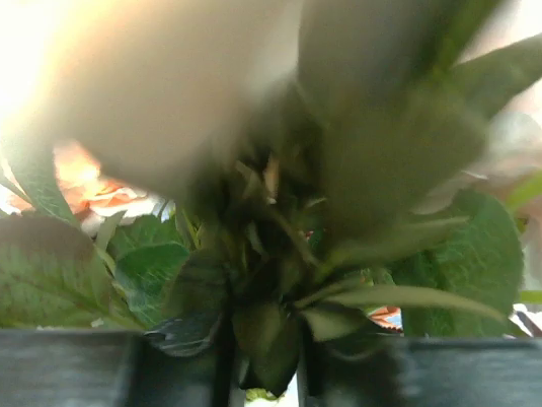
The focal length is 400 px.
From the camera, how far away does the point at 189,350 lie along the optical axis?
0.07 metres

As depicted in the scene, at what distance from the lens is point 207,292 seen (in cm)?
10.0

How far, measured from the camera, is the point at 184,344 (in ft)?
0.23

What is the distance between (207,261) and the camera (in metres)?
0.11

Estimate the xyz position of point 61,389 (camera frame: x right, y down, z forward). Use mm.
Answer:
(-17, 15, 32)

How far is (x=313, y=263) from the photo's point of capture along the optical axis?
0.341 ft

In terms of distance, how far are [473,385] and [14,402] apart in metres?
0.04

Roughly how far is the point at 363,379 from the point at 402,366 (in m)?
0.01

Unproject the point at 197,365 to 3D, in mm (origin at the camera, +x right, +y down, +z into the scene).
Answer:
(-13, 28, 67)

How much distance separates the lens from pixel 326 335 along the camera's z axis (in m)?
0.08

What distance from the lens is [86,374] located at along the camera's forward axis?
1.42 inches

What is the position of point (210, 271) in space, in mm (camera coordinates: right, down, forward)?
(-17, 18, 108)

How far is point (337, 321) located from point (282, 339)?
0.055 feet

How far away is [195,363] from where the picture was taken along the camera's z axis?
6.6cm

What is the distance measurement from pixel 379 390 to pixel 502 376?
0.060ft

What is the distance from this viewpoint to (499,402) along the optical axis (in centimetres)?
2.9
